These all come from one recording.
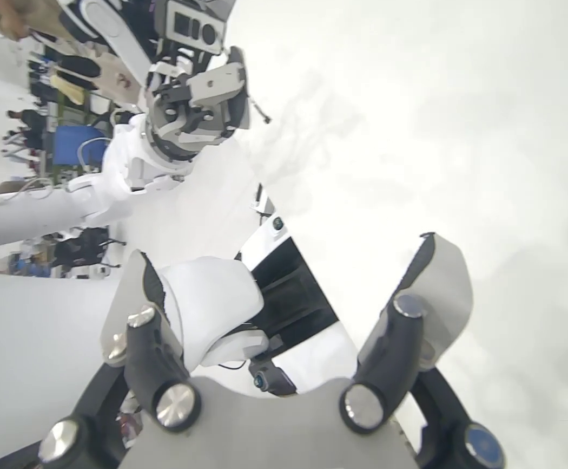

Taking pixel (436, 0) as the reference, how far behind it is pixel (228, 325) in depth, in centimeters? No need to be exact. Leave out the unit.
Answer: 23
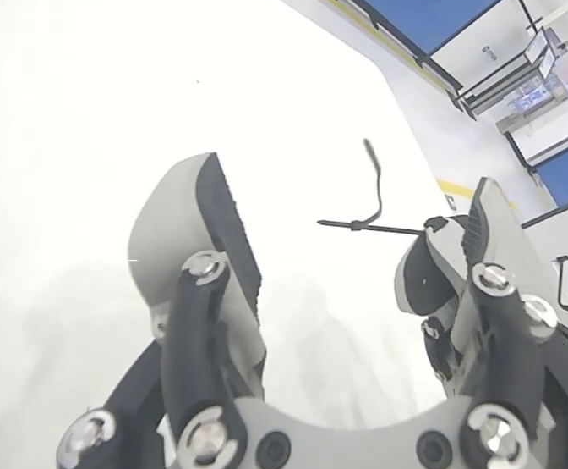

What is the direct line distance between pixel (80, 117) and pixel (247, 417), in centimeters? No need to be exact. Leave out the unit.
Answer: 23
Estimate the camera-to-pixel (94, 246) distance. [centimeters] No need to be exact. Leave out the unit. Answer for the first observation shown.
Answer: 322
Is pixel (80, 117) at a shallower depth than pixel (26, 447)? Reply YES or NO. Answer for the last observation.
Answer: NO
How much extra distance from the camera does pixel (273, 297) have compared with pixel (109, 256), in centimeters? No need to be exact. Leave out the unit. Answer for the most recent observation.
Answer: 6
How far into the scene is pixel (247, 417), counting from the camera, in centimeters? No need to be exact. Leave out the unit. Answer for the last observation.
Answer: 7
